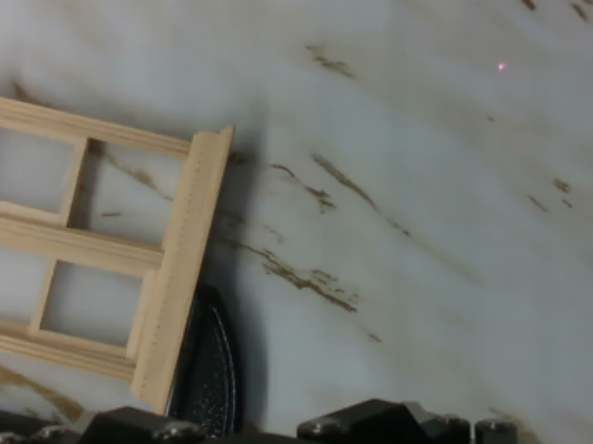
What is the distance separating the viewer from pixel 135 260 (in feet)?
1.339

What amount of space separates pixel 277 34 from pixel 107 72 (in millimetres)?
98

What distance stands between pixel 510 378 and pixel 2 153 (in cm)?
31.1

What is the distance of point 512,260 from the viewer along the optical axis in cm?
43.3

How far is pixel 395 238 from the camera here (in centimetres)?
42.9

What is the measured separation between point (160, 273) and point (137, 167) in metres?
0.062

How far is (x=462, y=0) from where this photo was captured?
428 mm

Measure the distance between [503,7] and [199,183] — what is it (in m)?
0.199

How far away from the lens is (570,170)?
43.4cm

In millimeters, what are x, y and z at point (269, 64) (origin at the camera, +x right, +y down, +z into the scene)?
(-16, -90, 423)

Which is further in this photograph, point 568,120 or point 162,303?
point 568,120

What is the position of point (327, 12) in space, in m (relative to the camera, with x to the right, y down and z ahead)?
(0.017, -0.119, 0.424)

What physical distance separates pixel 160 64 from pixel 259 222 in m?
0.105

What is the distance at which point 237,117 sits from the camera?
0.422 m

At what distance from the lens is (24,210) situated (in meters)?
0.410

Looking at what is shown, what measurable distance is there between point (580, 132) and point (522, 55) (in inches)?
2.14

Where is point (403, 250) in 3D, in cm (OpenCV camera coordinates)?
(6.1, 1.6, 43.0)

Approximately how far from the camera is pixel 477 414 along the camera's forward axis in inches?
17.06

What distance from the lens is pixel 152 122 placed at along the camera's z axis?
0.420 meters
